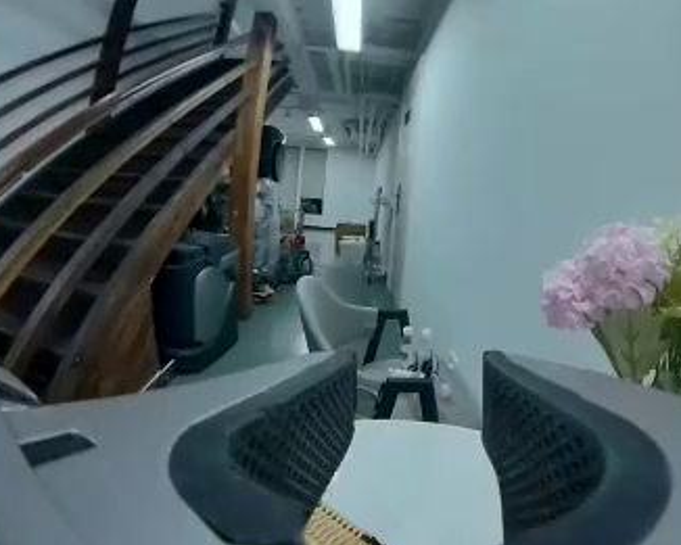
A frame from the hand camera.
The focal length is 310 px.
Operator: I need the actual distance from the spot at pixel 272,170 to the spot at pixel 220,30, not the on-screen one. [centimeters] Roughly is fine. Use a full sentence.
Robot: The real-world distance between the spot at pixel 272,170 and the spot at pixel 220,30 is approximately 277 centimeters.
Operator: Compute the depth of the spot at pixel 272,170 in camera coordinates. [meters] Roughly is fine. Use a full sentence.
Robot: The camera sees the spot at pixel 272,170 at a depth of 3.69 meters.
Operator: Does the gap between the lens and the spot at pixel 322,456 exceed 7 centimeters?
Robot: Yes
